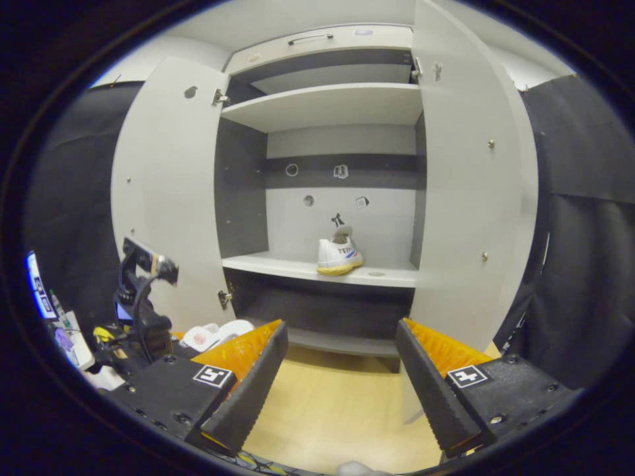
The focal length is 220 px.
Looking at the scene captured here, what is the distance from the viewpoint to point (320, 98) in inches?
14.97

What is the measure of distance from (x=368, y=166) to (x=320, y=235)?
0.29 m

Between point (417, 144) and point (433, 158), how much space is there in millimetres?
318

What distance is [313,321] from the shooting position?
0.54 meters

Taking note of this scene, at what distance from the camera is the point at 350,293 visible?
702 mm

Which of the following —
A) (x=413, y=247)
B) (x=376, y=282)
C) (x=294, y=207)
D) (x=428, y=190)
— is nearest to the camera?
(x=428, y=190)

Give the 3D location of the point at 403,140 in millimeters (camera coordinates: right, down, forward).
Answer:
(250, -336, 535)

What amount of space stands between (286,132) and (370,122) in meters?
0.28

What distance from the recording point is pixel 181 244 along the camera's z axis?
380mm

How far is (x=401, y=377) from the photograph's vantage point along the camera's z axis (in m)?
0.41

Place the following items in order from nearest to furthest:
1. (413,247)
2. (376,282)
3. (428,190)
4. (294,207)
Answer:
(428,190) < (376,282) < (413,247) < (294,207)

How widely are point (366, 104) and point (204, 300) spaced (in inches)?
25.71

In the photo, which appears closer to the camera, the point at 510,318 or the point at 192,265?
the point at 192,265

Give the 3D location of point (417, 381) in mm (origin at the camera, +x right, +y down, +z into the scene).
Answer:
(52, 89, 80)

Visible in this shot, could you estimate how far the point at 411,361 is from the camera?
0.323 feet

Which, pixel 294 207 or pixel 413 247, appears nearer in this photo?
pixel 413 247

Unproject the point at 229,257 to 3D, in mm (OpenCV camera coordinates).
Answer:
(-241, 59, 544)

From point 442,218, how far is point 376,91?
0.33 metres

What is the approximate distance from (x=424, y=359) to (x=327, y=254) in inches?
13.53

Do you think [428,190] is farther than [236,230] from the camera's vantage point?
No

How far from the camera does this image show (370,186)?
0.60m

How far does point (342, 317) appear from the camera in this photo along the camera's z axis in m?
0.56

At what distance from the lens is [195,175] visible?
397 millimetres
